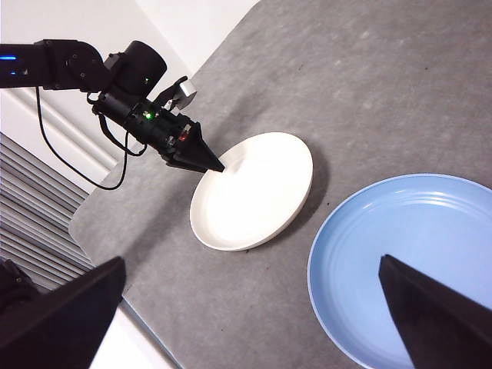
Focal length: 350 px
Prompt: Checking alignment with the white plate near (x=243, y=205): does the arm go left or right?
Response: Left

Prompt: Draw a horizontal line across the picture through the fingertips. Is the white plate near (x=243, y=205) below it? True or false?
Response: False

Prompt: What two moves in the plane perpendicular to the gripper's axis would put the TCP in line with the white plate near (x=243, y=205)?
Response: 1.3 centimetres to the left, then 13.6 centimetres down

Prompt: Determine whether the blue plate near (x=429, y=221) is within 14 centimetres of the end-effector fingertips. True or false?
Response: False

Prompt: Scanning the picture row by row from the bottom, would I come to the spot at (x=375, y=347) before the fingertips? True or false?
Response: True

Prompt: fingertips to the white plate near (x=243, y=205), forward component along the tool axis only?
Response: 34.4 centimetres

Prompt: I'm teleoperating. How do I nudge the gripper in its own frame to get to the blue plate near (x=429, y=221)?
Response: 17.9 centimetres to the right, then 9.1 centimetres down, then 21.1 centimetres forward

